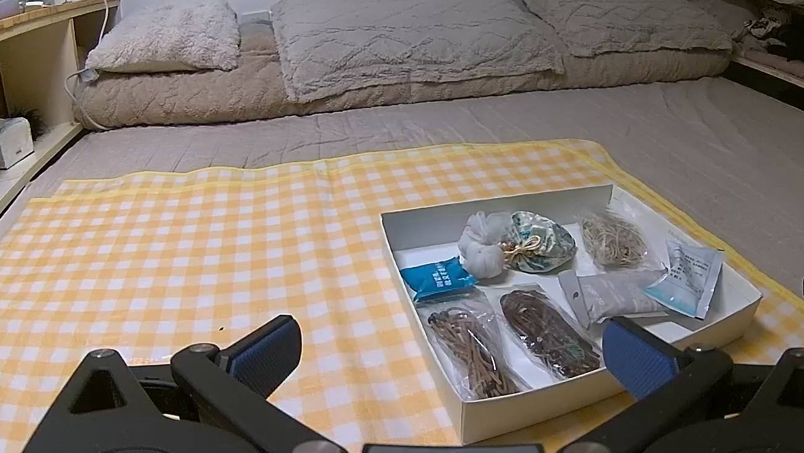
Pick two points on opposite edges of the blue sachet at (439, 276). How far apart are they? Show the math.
True size ≈ 6.1 cm
Endpoints: (407, 286), (465, 269)
Size in pixels = √((465 − 407)² + (286 − 269)²) = 60 px
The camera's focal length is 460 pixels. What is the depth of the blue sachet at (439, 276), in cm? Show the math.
Depth = focal length × true size / size in pixels = 460 × 6.1 / 60 = 46.8 cm
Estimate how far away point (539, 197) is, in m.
0.55
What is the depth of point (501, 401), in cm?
27.5
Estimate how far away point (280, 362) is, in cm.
12.0
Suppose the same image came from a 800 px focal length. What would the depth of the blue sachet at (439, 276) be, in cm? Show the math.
Depth = focal length × true size / size in pixels = 800 × 6.1 / 60 = 81.3 cm
